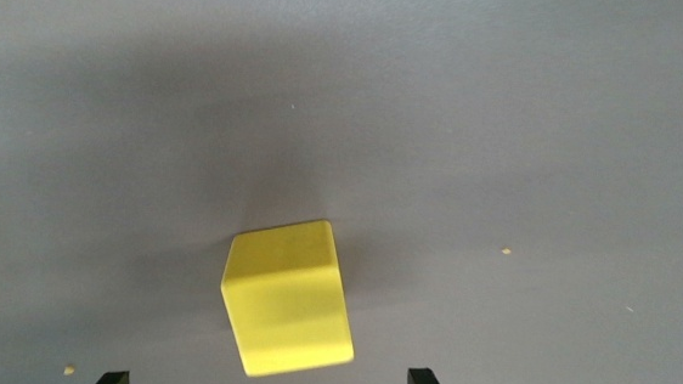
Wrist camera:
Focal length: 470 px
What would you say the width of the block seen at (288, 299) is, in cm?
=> approx. 4.9 centimetres
